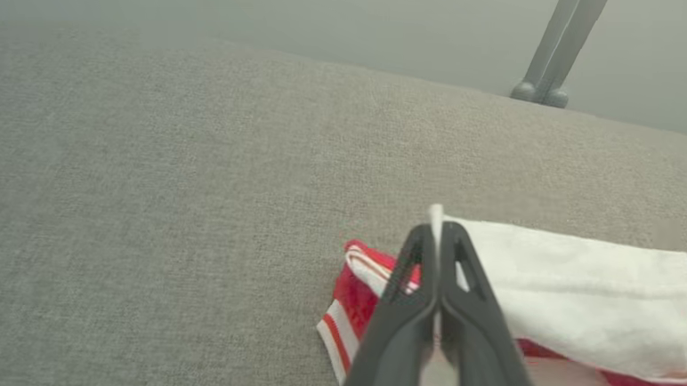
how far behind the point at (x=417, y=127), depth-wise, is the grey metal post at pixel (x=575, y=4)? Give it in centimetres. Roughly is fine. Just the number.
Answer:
29
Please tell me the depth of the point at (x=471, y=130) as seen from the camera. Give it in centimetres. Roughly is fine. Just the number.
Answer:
35
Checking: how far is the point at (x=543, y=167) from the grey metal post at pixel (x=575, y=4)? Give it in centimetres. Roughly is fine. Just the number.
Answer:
46
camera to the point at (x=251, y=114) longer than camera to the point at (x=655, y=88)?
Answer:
no
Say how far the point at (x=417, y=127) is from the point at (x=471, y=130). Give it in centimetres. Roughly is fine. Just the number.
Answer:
5
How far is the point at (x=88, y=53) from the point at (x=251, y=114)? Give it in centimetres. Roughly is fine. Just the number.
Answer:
14
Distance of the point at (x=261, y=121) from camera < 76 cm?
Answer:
yes
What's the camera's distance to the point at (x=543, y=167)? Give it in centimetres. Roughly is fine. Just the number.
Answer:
32
